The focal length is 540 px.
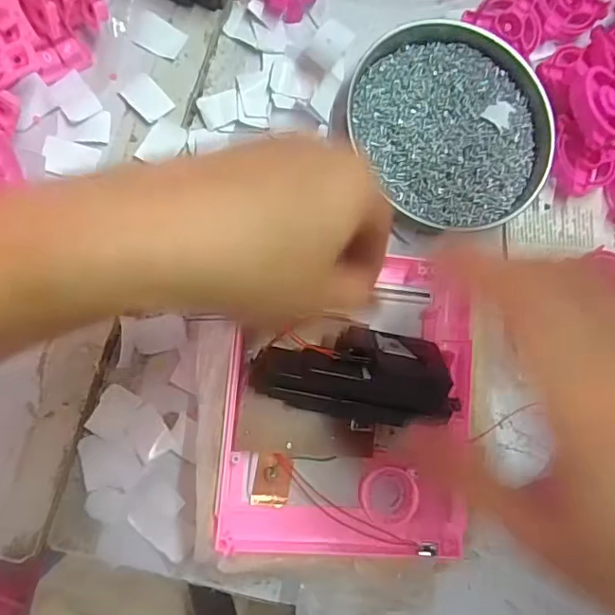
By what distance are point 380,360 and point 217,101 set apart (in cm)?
19.2

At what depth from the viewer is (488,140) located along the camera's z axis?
355 mm

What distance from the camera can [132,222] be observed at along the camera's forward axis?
146 millimetres

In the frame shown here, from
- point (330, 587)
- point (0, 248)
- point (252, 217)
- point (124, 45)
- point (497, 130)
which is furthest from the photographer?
point (497, 130)

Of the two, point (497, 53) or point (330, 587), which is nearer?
point (330, 587)

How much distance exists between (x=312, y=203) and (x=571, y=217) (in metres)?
0.270

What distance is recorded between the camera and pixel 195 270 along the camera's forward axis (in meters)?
0.154

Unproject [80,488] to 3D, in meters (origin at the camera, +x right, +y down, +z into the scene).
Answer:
(-0.125, 0.100, 0.298)

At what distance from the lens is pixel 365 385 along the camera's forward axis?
0.280 meters

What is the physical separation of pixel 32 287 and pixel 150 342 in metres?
0.180

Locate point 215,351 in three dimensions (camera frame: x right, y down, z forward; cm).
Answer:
(-5.0, 2.3, 29.2)

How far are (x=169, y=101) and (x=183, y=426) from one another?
19.2 centimetres

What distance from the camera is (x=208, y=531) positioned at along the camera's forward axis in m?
0.275

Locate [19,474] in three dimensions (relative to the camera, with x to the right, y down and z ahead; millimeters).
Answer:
(-152, 88, 285)

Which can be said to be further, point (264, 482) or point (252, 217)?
point (264, 482)

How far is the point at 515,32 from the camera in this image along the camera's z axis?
368 millimetres

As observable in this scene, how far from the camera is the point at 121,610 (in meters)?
0.358

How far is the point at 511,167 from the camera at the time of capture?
35.5 centimetres

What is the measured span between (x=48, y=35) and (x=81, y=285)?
0.235 m

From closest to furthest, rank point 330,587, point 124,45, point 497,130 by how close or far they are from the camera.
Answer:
point 330,587
point 124,45
point 497,130

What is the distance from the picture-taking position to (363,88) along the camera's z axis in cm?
34.9

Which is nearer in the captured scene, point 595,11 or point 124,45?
point 124,45

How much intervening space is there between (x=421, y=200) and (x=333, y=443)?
6.47 inches
